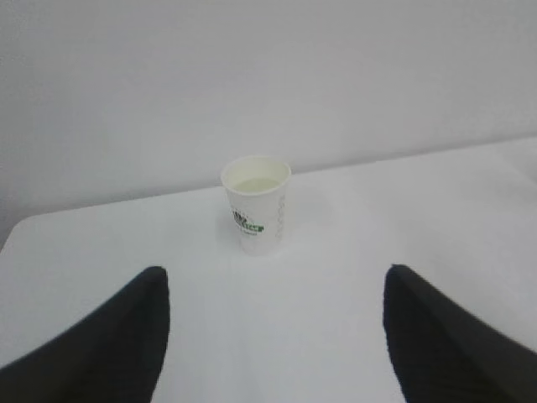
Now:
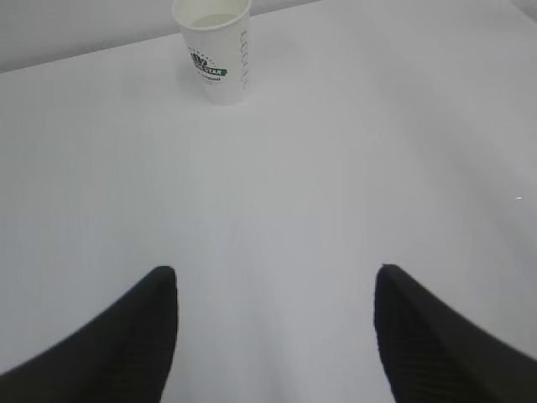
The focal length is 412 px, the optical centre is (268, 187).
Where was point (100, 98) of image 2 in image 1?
[143, 242]
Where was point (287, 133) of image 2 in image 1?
[317, 292]
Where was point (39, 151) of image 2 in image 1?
[79, 292]
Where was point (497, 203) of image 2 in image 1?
out of view
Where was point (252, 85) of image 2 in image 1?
[285, 239]
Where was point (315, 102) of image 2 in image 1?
[346, 262]
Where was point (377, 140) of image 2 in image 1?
hidden
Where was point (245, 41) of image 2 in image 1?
[282, 204]
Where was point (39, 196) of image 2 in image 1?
hidden
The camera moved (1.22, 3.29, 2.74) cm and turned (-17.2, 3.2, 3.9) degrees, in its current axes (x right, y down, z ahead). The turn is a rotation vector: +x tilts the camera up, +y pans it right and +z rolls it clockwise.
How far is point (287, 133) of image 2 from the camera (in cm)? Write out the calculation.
In image 1: (317, 292)
Lens distortion: small
Corrected for the turn = (317, 292) rotated by (17.2, -3.2, -3.9) degrees = (295, 163)
Parallax in y = 163 - 133 = 30 px
Pixels from centre = 163 - 187 = -24 px
Depth = (focal length * move down - pixels from centre * move ahead) / parallax = (412 * 3.29 - (-24) * 2.74) / 30 = (1355.48 - (-65.76)) / 30 = 1421.24 / 30 = 47.4 cm
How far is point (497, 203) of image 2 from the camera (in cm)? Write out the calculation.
In image 1: out of view, so can't triangulate
Depth ~ 40.3 cm
